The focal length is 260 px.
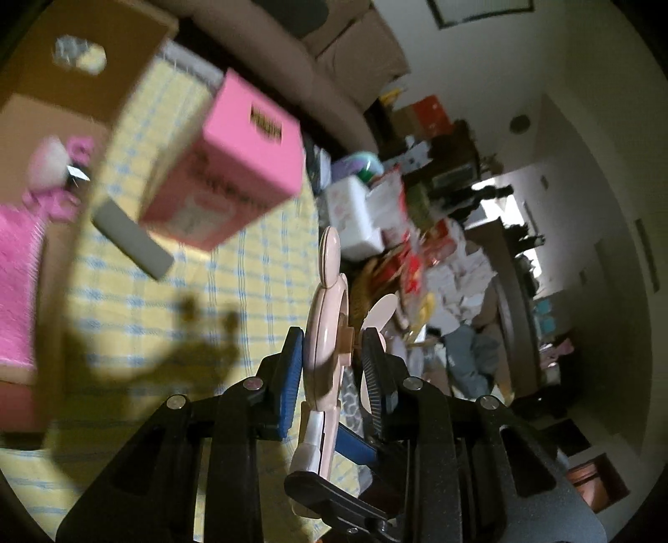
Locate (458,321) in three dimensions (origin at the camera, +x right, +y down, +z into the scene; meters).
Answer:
(0.729, 0.305, 1.339)

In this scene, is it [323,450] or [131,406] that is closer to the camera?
[323,450]

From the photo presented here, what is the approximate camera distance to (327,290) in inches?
5.13

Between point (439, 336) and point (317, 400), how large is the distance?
1311mm

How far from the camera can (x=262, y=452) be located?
0.242 meters

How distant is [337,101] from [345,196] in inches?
35.95

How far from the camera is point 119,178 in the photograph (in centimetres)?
19.3

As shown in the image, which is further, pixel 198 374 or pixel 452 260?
pixel 452 260

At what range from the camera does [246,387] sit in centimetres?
8.5

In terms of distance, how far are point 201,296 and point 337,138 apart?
1154 millimetres

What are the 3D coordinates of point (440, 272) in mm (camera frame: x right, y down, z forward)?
(612, 20, 1365)

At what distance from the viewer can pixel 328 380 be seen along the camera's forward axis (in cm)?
12.1

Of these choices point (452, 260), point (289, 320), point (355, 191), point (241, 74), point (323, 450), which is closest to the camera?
point (323, 450)

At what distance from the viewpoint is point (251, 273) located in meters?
0.334

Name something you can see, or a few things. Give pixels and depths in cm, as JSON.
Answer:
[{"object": "grey rectangular block", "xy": [133, 238], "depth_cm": 18.3}, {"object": "blurred pink cardboard box", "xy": [234, 166], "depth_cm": 16.4}]

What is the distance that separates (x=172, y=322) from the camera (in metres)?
0.218

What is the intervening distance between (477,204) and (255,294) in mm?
3319

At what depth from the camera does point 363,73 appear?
1224mm
